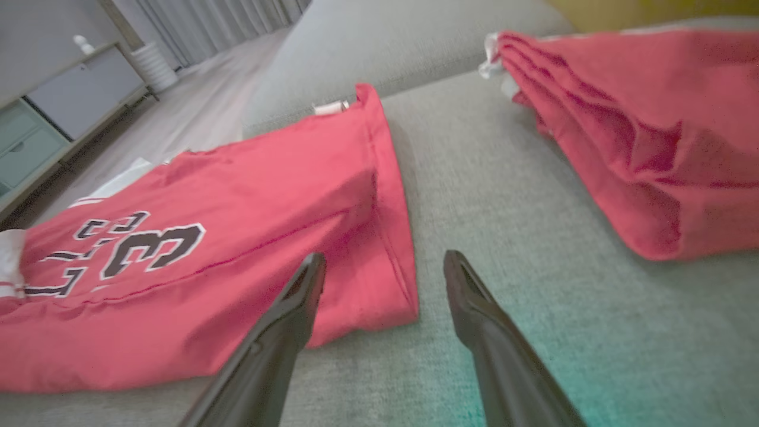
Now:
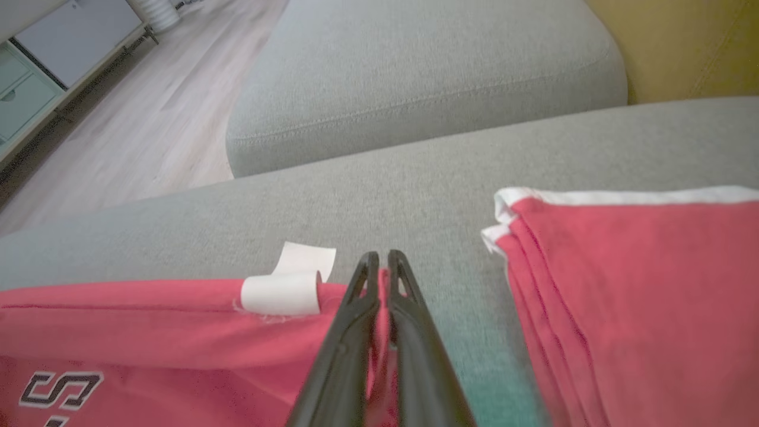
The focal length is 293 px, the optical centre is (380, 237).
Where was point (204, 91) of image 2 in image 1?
[206, 132]
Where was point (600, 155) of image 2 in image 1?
hidden
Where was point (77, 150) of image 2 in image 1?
[81, 194]
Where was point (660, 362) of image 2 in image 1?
[616, 64]
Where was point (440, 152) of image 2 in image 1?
[437, 80]
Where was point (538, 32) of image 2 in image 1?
[502, 15]
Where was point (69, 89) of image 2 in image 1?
[74, 141]
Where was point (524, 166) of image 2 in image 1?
hidden
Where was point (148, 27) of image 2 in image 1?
[149, 87]
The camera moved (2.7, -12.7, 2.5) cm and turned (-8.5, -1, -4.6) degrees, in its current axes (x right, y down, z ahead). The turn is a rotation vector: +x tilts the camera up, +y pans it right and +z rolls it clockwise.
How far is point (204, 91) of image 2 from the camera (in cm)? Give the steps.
Same point in image 1: (206, 132)
Lens distortion: small
Corrected for the turn = (206, 132) rotated by (8.5, 1, 4.6) degrees = (212, 67)
Disparity in y = 67 − 91 = -24 px
Pixels from centre = 67 − 237 = -170 px
Depth = (focal length × move down − pixels from centre × move ahead) ÷ disparity = (293 × (-12.7) − (-170) × 2.5) ÷ (-24) = (-3721.1 − (-425)) ÷ (-24) = -3296.1 ÷ (-24) = 137.3 cm
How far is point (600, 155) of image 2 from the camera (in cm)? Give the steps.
Same point in image 1: hidden, so can't triangulate
Depth ≈ 20.3 cm
